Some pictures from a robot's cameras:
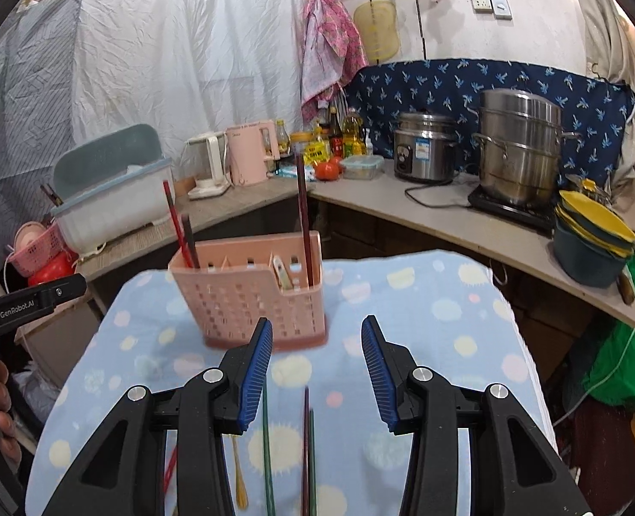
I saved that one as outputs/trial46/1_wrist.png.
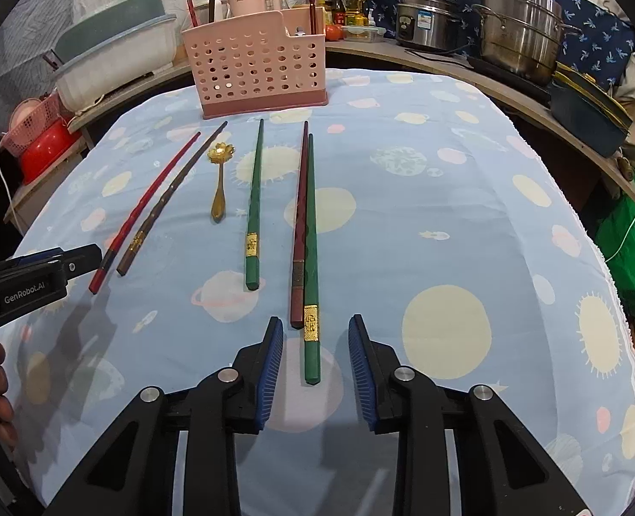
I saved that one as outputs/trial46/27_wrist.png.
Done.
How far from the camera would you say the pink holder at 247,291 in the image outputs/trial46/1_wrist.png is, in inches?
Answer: About 11.6 inches
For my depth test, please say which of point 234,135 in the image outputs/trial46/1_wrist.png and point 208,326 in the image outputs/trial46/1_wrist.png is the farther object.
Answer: Point 234,135 in the image outputs/trial46/1_wrist.png
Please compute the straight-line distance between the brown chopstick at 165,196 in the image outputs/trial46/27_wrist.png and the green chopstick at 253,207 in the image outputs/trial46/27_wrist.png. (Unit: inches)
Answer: About 3.9 inches
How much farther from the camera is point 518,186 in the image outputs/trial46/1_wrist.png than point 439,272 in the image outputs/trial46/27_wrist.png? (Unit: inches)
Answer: 15.9 inches
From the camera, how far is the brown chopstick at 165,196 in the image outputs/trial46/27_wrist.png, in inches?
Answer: About 8.4 inches
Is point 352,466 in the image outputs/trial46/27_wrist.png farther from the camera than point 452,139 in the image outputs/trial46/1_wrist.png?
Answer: No
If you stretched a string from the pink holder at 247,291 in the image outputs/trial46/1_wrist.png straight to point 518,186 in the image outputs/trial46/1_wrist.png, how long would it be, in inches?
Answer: About 28.2 inches
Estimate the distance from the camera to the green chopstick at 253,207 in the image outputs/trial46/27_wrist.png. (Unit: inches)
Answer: About 7.6 inches
